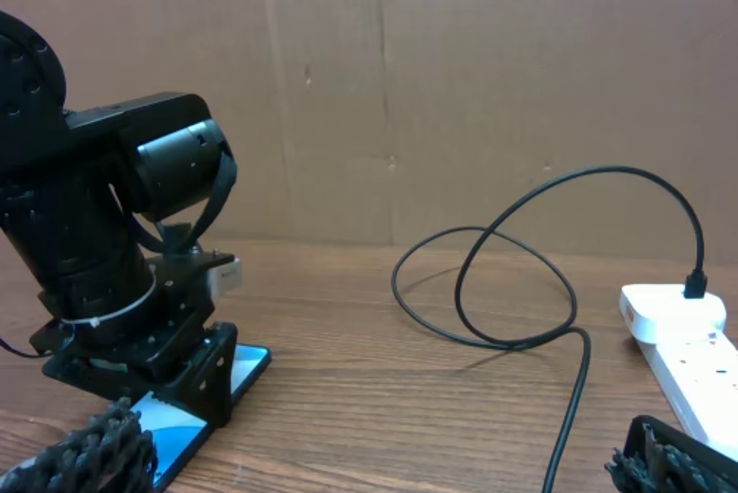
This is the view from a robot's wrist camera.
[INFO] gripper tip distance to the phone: 298 mm
